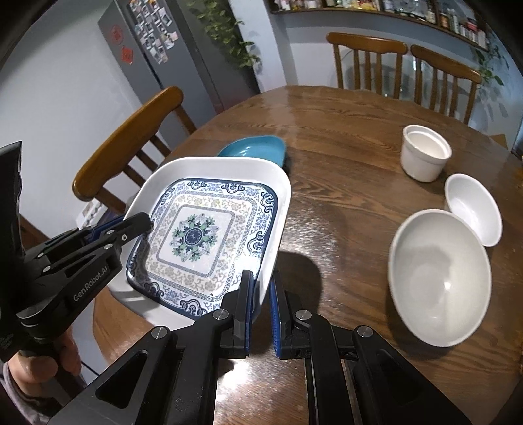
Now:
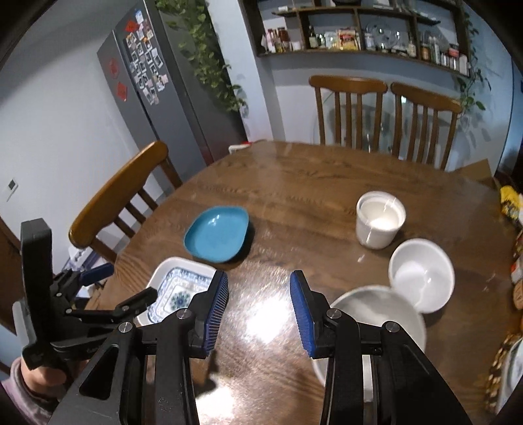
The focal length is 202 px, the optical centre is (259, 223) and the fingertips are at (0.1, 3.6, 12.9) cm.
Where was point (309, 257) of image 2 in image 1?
[356, 185]
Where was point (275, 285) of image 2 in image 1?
[322, 214]
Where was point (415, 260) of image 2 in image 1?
[464, 197]
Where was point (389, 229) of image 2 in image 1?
[439, 158]
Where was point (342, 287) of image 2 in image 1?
[397, 217]
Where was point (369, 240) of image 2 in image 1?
[416, 171]
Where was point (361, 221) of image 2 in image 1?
[409, 148]
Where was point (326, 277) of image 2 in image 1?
[378, 206]
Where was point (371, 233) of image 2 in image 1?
[420, 162]
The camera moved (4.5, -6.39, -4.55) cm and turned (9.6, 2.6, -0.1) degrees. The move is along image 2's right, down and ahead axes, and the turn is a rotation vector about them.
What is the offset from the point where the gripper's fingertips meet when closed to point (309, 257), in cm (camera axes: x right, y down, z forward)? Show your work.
Match in image 1: (356, 185)
Lens distortion: too large to triangulate
Depth by eye ~ 31.6 cm
Right of the camera ~ 8.1 cm
Down from the camera ~ 5.4 cm
From the fingertips = (right, down, depth) - fingertips = (8.1, 5.4, 31.6) - (0.1, 3.6, 12.9) = (8.0, 1.8, 18.7) cm
Would the fingertips close on that exact spot? no
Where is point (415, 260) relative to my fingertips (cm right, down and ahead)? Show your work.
Match in image 1: (464, 197)
Lens distortion: too large to triangulate
Depth by eye ~ 24.1 cm
Right of the camera ~ 24.3 cm
Down from the camera ~ 5.7 cm
From the fingertips = (right, down, depth) - fingertips = (24.3, 5.7, 24.1) - (0.1, 3.6, 12.9) = (24.2, 2.1, 11.2) cm
Would the fingertips close on that exact spot? no
